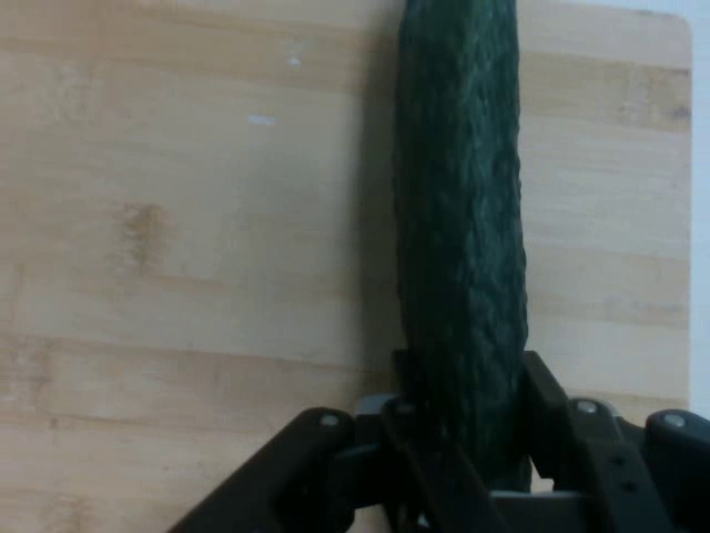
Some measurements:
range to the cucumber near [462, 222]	16 centimetres.
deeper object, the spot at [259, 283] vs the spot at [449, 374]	The spot at [259, 283].
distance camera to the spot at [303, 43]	24 centimetres.
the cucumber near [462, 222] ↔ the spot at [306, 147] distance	9 centimetres.
